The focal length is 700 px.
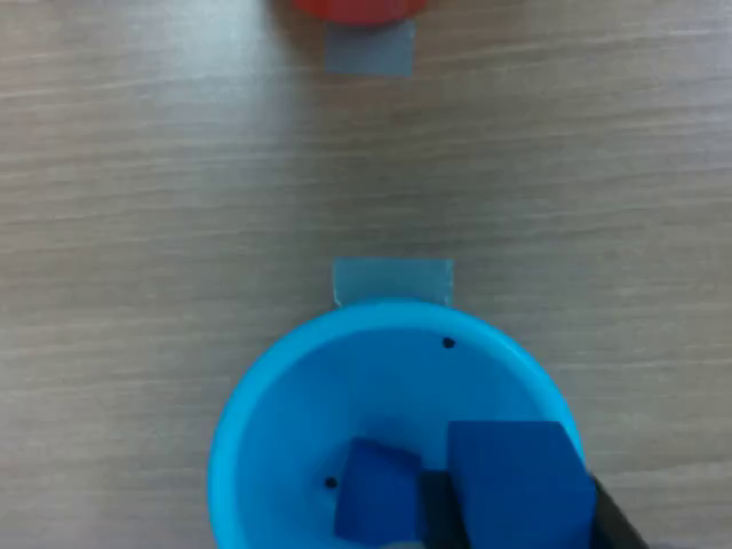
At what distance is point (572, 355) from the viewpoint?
25.8cm

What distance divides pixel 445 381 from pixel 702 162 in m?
0.12

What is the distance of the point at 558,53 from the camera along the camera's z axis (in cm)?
24.6

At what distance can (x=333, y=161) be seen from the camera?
9.91 inches

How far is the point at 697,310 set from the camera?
0.26 meters

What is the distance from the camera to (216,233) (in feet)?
0.84

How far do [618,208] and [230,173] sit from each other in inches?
5.50

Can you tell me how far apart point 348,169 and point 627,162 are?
99mm

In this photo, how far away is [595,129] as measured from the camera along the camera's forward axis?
0.817 ft

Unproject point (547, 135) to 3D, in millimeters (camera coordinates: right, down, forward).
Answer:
(65, -50, 249)

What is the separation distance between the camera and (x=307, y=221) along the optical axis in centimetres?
25.4

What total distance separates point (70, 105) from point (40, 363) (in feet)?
0.31

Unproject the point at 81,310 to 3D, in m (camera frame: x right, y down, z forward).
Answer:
(-0.104, 0.012, 0.259)

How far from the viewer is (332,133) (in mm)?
251

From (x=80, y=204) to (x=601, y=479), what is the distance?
8.50 inches

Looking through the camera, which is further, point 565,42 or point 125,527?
point 125,527

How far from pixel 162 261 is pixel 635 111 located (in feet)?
0.58

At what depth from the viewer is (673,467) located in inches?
10.29

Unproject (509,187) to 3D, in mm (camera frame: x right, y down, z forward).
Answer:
(52, -32, 252)
